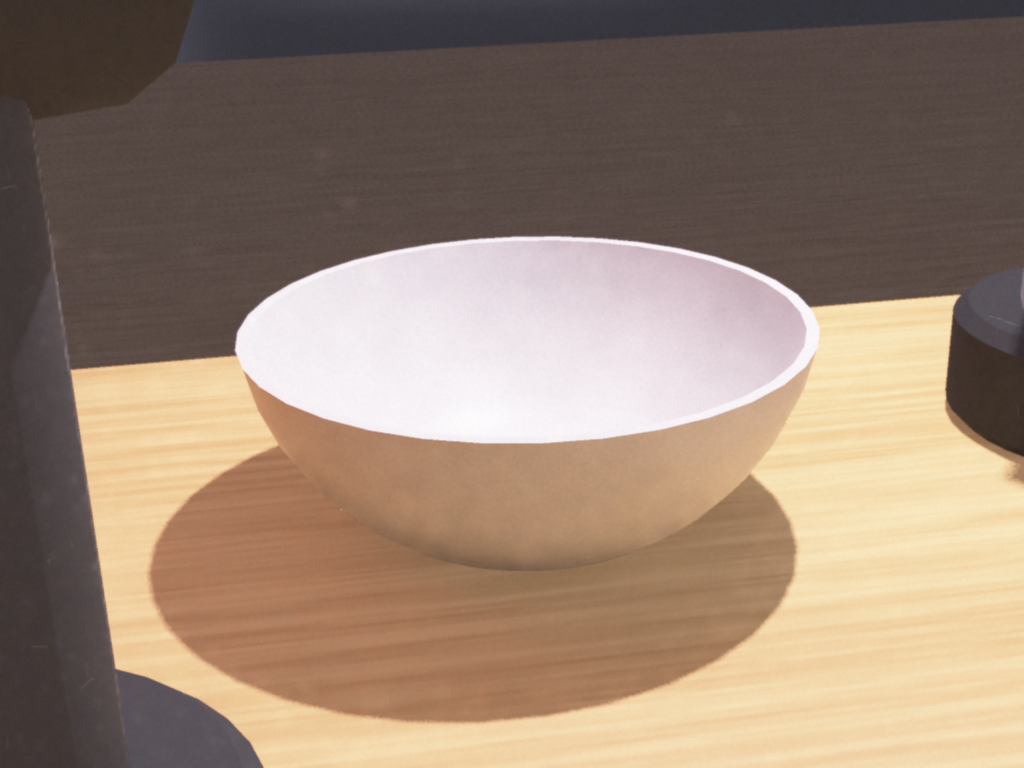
From where this photo was taken, how far away is the bowl at (x=528, y=376)?
Answer: 17.4 inches.
The surface at (x=780, y=407) is how far from the bowl at (x=528, y=376)?
Answer: 4.5 inches
Looking at this photo, what's the depth of the surface at (x=542, y=127)?
Answer: 137.8 inches, roughly.
Say how far the surface at (x=526, y=220) is from the surface at (x=529, y=277).
Answer: About 93.0 inches apart.
